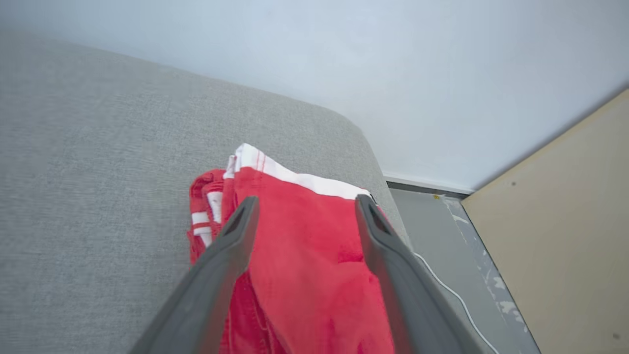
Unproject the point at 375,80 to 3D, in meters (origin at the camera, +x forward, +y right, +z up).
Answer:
(0.536, 0.135, 0.259)

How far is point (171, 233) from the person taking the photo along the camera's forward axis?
0.187 m

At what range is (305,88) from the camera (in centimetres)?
52.4

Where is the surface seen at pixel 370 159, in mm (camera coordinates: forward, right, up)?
(397, 91, 61)

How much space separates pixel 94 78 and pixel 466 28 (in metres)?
0.630

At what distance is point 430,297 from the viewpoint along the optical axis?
2.48 inches

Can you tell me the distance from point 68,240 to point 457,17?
66.1 cm

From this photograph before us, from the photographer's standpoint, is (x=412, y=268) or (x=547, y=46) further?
(x=547, y=46)

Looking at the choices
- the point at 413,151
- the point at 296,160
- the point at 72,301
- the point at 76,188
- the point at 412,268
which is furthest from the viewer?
the point at 413,151

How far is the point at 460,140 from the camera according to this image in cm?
73.8

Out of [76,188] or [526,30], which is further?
[526,30]

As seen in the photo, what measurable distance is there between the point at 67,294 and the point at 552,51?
3.014 feet

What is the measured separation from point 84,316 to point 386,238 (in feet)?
0.614

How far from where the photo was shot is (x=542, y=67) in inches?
22.50

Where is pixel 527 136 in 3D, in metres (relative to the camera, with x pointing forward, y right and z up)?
(0.772, 0.705, 0.194)

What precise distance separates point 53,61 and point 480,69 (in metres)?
0.757

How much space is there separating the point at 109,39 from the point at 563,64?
1002 mm

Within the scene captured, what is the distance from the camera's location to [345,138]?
1.316 feet

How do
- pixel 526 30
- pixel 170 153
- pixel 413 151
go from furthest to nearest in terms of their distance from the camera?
pixel 413 151
pixel 526 30
pixel 170 153

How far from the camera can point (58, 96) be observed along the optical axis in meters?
0.212

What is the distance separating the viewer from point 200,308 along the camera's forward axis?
61 millimetres

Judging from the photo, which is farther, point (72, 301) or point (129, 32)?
point (129, 32)

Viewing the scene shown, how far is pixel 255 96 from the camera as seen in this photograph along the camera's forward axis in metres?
0.352
